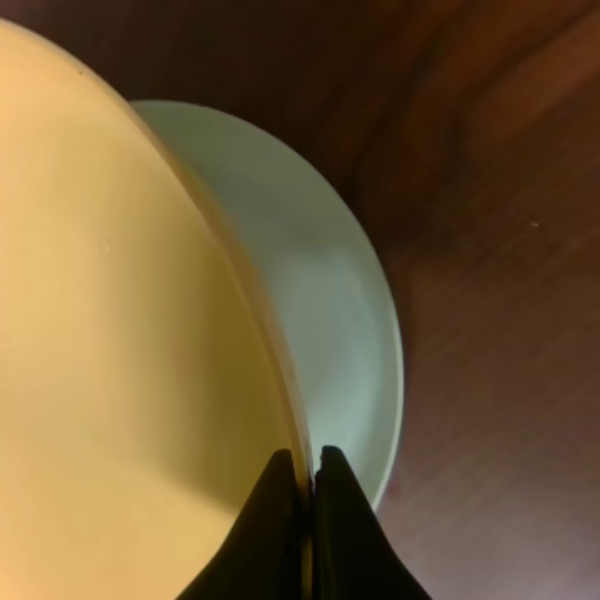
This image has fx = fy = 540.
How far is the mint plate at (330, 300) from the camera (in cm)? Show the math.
Physical size ≈ 12.8 cm
Edges: (220, 112), (394, 459)
Size in the image = sqrt((394 - 220)^2 + (459 - 112)^2) = 388 px
Distance = focal length * physical size / size in the image = 540 * 12.8 / 388 = 17.8 cm
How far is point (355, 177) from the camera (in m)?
0.188
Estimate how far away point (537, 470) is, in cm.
17.2
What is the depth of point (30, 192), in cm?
11.2
